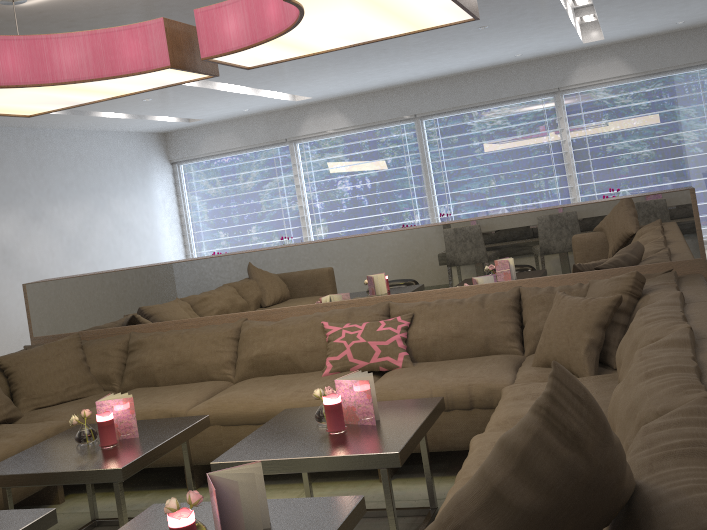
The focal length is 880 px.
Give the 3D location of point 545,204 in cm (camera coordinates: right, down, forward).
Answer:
(234, -74, 1079)

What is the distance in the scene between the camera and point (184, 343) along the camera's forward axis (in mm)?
4630

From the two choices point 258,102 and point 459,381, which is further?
point 258,102

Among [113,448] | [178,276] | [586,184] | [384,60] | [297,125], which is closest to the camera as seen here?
[113,448]

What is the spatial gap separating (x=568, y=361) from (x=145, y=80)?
226 centimetres

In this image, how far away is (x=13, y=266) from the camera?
8.94 meters

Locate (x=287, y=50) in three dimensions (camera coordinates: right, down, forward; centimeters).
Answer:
(-29, -96, 388)

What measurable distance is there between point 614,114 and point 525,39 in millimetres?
2238

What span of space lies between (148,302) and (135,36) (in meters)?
1.73

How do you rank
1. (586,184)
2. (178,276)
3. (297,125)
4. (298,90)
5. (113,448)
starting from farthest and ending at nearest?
(297,125), (586,184), (298,90), (178,276), (113,448)

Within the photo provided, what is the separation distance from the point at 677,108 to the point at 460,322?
279 inches

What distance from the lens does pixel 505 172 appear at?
428 inches

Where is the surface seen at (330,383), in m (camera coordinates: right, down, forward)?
(-0.10, 0.53, 4.05)

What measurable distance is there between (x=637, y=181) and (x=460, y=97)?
91.1 inches

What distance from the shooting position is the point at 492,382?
3.62 m

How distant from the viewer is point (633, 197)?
4.15m

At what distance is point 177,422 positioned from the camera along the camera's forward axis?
369 centimetres

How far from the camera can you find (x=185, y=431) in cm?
355

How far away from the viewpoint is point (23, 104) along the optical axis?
4.20 metres

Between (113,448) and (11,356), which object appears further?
(11,356)

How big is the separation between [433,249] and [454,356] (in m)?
0.61

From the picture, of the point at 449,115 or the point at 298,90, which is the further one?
the point at 449,115

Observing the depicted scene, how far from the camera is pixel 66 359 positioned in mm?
4684
